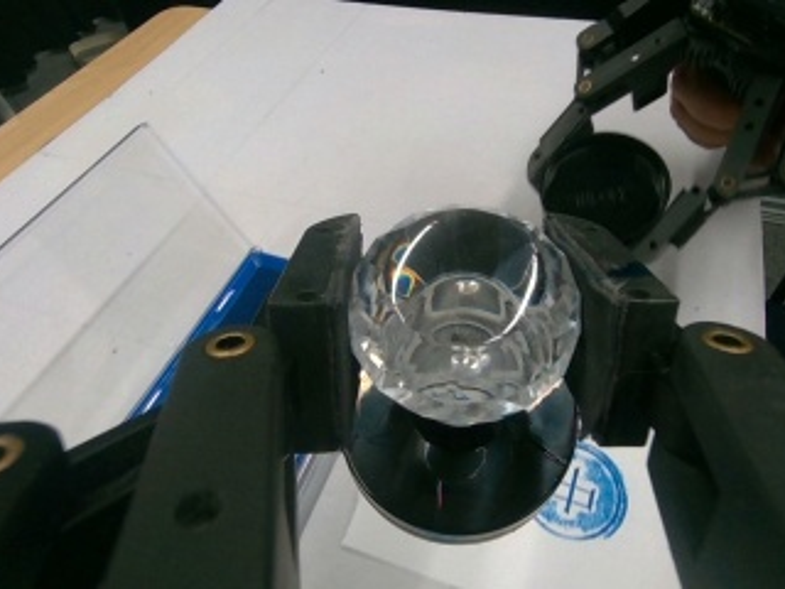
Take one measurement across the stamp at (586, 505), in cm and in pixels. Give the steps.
Real span ~ 3.7 cm
Edge pixels: (567, 539), (612, 463)
Apparent span = sqrt((612 - 567)**2 + (539 - 463)**2) = 88 px
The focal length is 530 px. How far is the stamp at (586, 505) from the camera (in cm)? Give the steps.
Distance = focal length * real span / apparent span = 530 * 3.7 / 88 = 22.3 cm
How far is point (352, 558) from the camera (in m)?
0.208
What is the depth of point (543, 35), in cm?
45.4
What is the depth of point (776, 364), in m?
0.071
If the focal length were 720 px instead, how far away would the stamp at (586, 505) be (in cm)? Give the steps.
Distance = focal length * real span / apparent span = 720 * 3.7 / 88 = 30.3 cm
